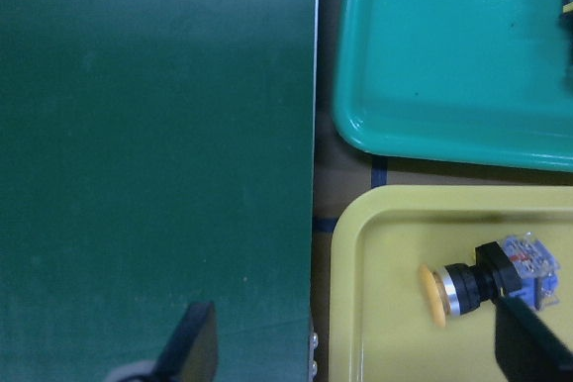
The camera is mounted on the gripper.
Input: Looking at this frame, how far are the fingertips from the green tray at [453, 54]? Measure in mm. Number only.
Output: 186
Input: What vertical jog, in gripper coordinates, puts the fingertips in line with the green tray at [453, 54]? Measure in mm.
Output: 103 up
